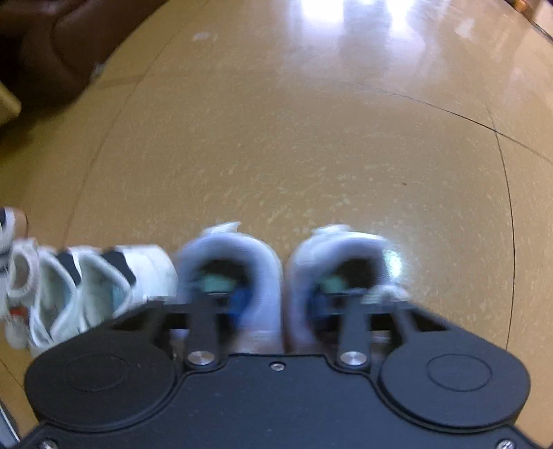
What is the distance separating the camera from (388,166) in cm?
18.9

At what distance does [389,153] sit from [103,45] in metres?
0.47

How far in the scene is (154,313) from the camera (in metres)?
0.08

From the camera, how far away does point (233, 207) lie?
0.19m

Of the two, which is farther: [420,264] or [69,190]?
[69,190]

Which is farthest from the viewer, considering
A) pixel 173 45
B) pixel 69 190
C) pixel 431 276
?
pixel 173 45

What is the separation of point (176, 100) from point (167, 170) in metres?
0.09

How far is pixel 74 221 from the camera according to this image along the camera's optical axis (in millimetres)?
198

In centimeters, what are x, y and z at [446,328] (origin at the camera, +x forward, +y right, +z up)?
(6.6, 5.3, -3.3)

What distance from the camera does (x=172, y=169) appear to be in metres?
0.20

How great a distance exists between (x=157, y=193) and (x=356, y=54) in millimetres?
254

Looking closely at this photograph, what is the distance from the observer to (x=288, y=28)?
0.838 ft

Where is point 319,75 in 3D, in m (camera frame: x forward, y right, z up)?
(0.224, 0.038, 0.152)

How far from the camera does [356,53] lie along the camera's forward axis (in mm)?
233

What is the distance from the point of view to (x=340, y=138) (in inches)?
7.85

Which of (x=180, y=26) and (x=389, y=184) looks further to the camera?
(x=180, y=26)

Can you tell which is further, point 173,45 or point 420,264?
point 173,45

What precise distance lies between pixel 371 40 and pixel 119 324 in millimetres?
354

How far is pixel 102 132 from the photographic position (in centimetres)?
22.8

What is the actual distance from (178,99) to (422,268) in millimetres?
272

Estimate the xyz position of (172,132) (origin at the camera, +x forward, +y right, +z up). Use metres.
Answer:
(0.215, -0.103, 0.089)

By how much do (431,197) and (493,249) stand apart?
0.08m

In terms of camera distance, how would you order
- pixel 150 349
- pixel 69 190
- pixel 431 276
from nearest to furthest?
pixel 150 349
pixel 431 276
pixel 69 190
